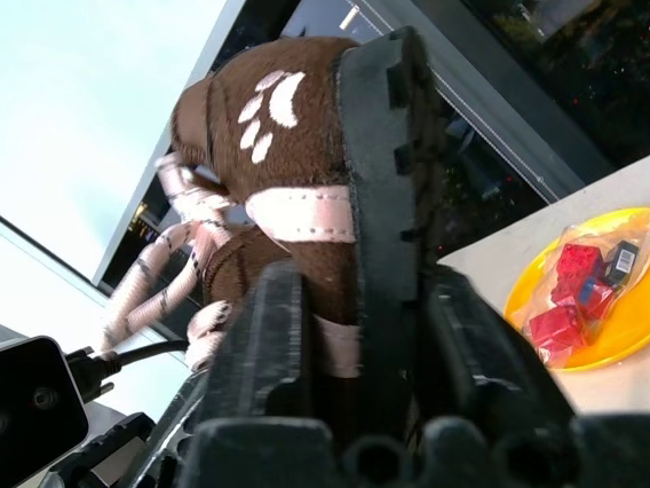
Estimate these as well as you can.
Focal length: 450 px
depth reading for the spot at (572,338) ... 15.9 inches
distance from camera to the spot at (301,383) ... 2.5 inches
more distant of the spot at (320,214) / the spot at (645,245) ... the spot at (645,245)
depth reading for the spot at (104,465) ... 5.3 inches
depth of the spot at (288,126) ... 3.3 inches
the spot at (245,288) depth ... 4.9 inches
